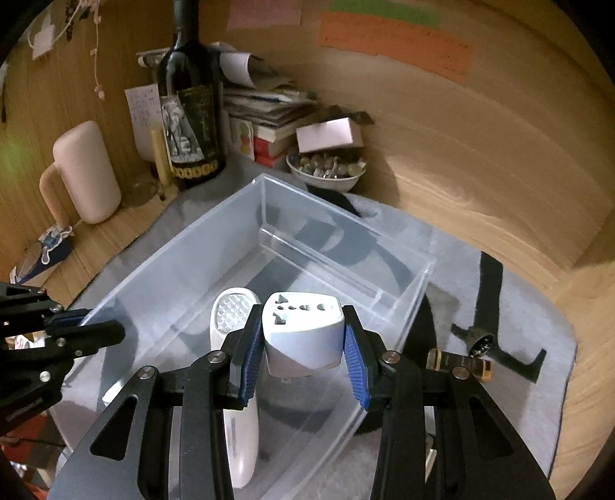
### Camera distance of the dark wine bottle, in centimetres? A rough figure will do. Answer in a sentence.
The dark wine bottle has a depth from the camera of 20cm.

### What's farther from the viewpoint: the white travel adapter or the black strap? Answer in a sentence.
Out of the white travel adapter and the black strap, the one further from the camera is the black strap.

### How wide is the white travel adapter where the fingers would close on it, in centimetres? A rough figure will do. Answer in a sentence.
Side to side, the width of the white travel adapter is about 4cm.

